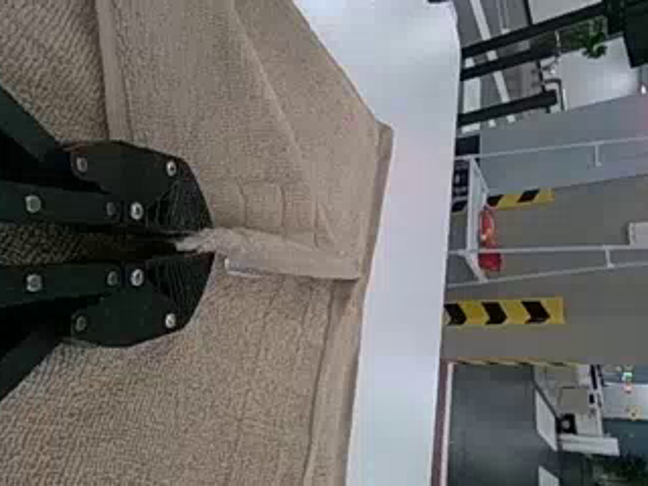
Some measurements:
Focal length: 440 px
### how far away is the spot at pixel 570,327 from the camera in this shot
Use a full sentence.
The spot at pixel 570,327 lies at roughly 196.0 centimetres from the camera.

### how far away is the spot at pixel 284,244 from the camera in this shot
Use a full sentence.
The spot at pixel 284,244 lies at roughly 24.5 centimetres from the camera.

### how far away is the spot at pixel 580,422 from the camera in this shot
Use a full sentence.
The spot at pixel 580,422 lies at roughly 757.6 centimetres from the camera.

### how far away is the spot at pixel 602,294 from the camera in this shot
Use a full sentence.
The spot at pixel 602,294 lies at roughly 179.3 centimetres from the camera.

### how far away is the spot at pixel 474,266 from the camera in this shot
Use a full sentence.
The spot at pixel 474,266 lies at roughly 194.4 centimetres from the camera.

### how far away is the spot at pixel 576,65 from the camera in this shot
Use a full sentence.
The spot at pixel 576,65 lies at roughly 704.3 centimetres from the camera.

